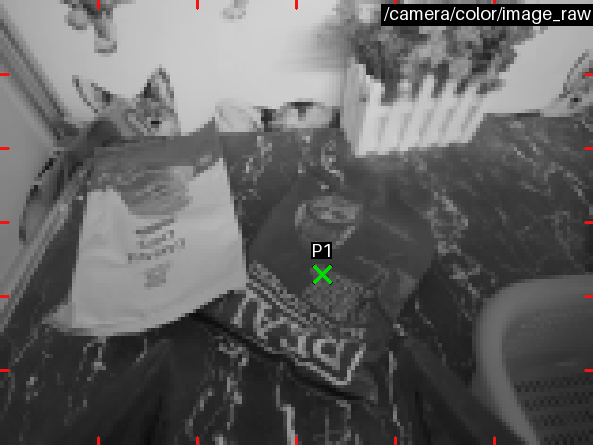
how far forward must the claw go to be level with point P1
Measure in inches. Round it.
6 inches
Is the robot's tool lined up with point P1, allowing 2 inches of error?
No
